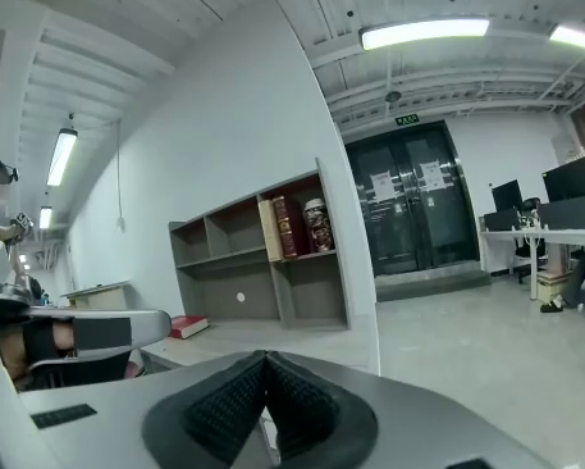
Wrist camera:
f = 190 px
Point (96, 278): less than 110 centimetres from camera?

Nope

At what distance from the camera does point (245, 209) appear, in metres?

Somewhere near 0.862 metres.

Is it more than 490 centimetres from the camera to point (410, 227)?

Nope

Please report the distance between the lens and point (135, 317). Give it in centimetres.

It's about 9.0 centimetres away.

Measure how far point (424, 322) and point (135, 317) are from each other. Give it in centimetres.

Best guess: 242.9 centimetres.

